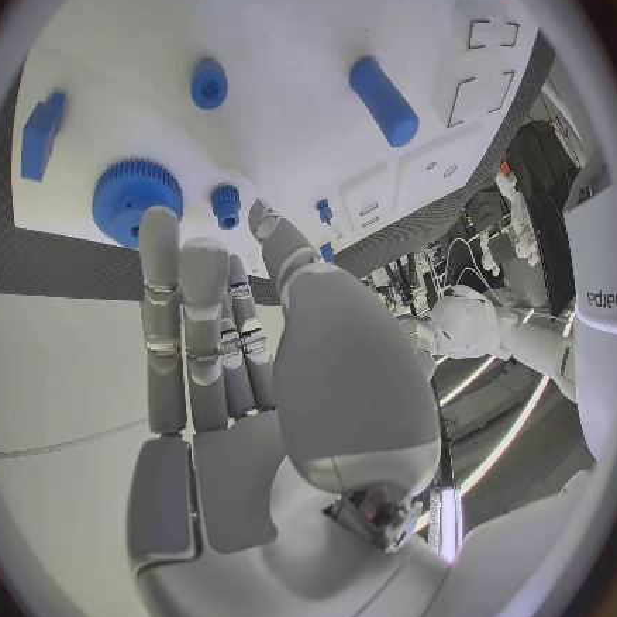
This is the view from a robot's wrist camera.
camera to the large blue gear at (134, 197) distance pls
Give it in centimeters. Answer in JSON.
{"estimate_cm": 7.1}
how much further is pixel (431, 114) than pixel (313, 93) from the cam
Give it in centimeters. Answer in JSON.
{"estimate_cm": 3.5}
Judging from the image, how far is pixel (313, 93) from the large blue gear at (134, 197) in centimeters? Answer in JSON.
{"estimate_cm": 10.8}
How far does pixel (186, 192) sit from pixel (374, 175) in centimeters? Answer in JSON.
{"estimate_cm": 16.2}
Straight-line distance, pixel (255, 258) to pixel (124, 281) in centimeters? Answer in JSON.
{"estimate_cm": 16.7}
